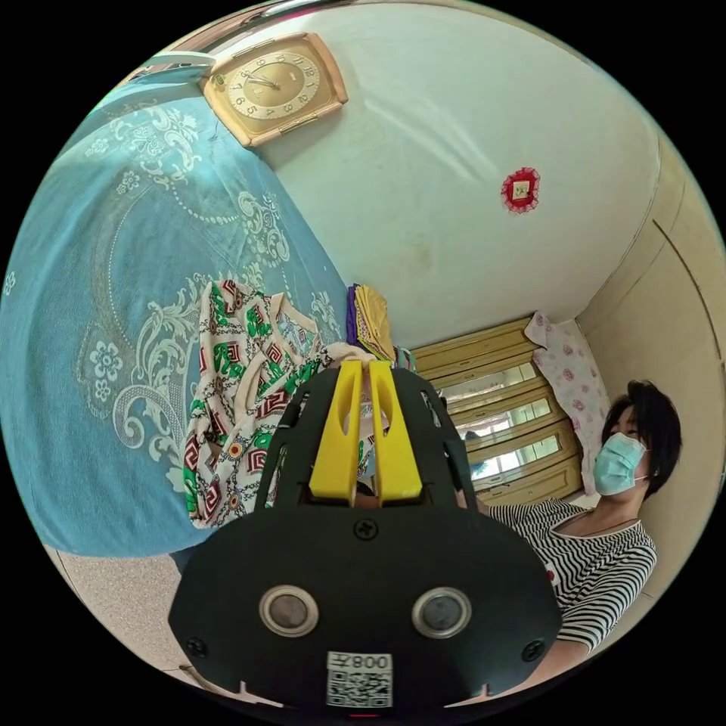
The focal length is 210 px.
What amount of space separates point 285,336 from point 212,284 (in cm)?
23.1

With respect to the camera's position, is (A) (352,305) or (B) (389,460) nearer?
(B) (389,460)

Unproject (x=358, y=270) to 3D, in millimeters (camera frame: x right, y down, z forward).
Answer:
(-36, -551, 1124)

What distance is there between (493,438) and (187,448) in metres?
2.11

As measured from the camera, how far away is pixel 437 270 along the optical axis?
1205 mm

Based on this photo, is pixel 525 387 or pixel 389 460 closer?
pixel 389 460

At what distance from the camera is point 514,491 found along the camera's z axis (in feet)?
4.76

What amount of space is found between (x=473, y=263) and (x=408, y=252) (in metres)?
0.48

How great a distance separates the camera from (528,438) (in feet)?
5.09

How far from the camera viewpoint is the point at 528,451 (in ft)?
4.97

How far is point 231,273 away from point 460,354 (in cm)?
205.3

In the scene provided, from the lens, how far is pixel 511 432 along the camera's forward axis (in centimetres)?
163.0

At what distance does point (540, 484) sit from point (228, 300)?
2.45m

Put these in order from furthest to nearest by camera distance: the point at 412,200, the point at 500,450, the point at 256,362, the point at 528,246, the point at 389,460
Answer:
the point at 500,450 > the point at 528,246 > the point at 412,200 > the point at 256,362 > the point at 389,460

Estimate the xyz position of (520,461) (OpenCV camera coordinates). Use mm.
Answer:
(1428, 859, 1520)

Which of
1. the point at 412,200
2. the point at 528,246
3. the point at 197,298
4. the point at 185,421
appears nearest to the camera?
the point at 185,421

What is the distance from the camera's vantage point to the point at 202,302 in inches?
9.92

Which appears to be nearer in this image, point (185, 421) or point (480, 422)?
point (185, 421)

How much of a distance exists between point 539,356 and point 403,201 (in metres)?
1.91

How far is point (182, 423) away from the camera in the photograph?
0.635ft

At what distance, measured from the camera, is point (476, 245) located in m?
1.03

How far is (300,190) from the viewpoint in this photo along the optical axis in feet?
2.12

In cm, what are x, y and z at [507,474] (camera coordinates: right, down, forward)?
(130.1, 97.0, 152.6)
